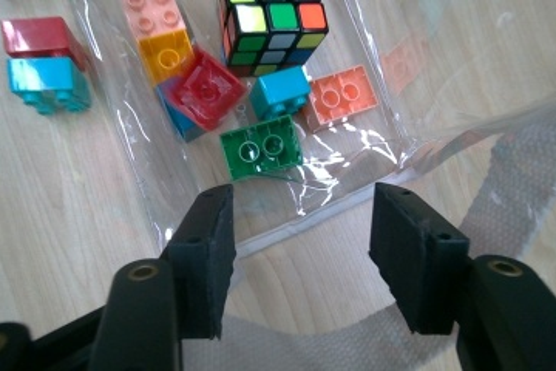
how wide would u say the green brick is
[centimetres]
3.2 cm

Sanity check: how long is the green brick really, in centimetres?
4.6 cm

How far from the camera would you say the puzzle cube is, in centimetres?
18.6 cm

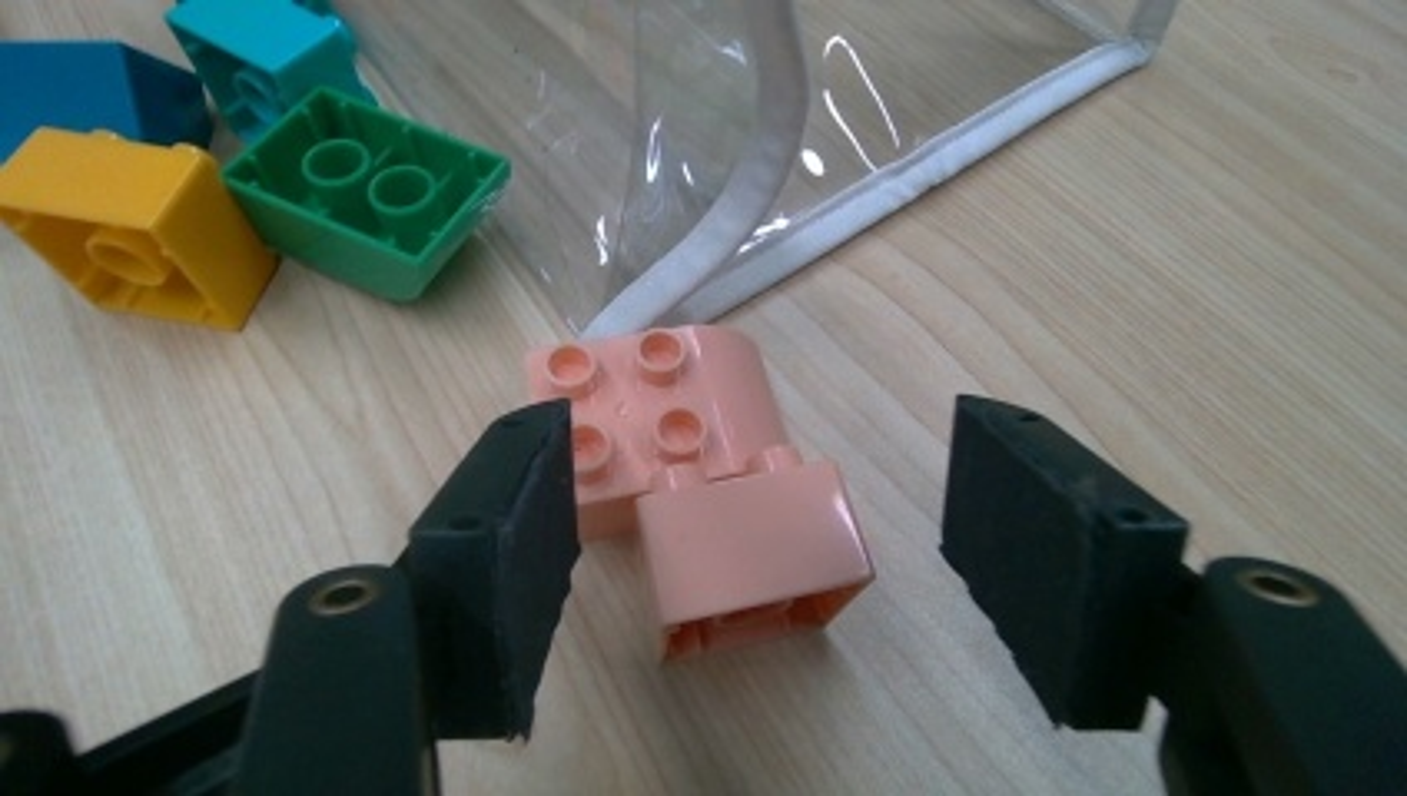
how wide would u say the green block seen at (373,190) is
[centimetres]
4.8 cm

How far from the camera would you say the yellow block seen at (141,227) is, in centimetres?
12.4 cm

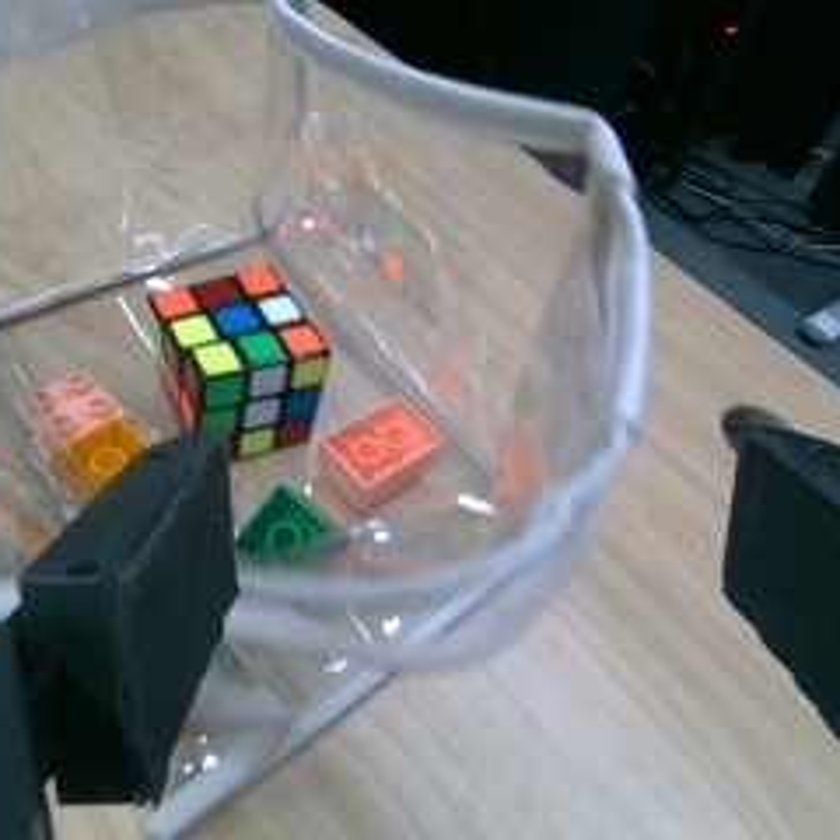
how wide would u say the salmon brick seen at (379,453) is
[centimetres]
3.7 cm

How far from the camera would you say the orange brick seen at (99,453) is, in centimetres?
29.7 cm

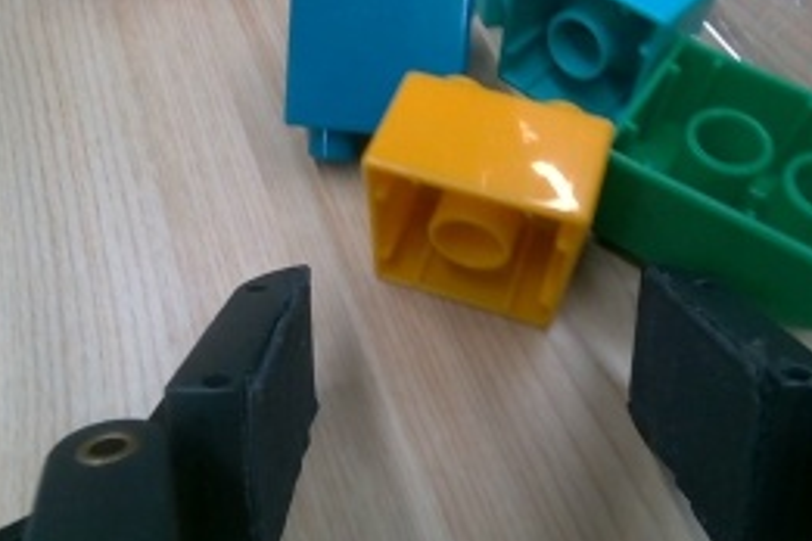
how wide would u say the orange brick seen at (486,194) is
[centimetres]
3.1 cm

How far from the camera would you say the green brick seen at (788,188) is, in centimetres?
9.9 cm

